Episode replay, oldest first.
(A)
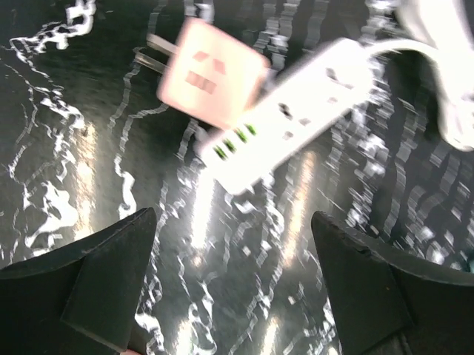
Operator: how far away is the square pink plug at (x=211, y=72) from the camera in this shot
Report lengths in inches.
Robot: around 7.3 in
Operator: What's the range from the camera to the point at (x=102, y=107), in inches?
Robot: around 8.9 in
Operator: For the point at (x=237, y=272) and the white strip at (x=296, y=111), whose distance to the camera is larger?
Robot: the point at (x=237, y=272)
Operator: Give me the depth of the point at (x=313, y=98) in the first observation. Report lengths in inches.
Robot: around 9.4 in
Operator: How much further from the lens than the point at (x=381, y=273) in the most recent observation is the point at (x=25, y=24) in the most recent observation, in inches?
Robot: around 4.6 in
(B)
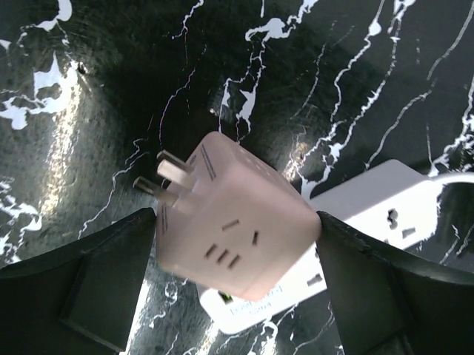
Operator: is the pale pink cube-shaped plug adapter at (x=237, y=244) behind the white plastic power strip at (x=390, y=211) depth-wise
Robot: nope
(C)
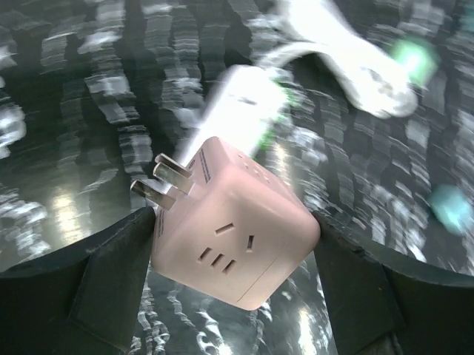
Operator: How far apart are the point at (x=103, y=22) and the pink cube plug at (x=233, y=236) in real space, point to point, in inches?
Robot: around 9.3 in
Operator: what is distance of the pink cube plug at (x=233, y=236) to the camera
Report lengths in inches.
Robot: around 4.6 in
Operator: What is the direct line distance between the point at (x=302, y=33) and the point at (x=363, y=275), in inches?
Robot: around 10.9 in
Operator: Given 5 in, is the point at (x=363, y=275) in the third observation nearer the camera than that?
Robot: yep
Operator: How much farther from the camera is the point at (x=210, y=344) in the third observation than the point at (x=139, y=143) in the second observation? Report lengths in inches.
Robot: 6.9 in
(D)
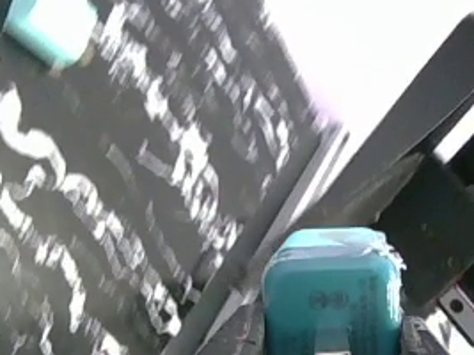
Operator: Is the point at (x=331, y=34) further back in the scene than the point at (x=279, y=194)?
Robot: yep
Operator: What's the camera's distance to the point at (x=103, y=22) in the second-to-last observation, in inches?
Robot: around 9.8 in
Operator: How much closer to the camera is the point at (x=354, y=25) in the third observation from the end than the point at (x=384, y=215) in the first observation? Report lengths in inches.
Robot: 7.2 in
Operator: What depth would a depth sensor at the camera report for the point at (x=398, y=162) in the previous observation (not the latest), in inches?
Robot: around 16.1 in
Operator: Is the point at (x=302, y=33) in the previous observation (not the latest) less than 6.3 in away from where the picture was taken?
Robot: nope
